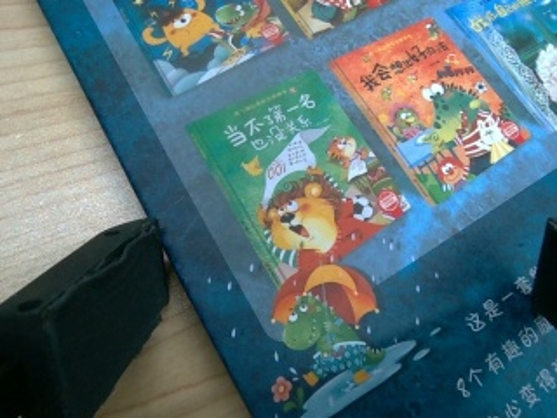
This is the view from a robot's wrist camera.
Prompt: Can you tell how far point (169, 182) is from the camera? Reply in plain English.
Response: 99 mm or so.

Prompt: What is the distance between the camera and point (547, 384)? Reply in plain English.
Response: It's 77 mm away.

Prompt: Has the dark blue hardcover picture book @ (498, 288) got more than 40 mm of space between it and the camera? (yes/no)
Response: yes

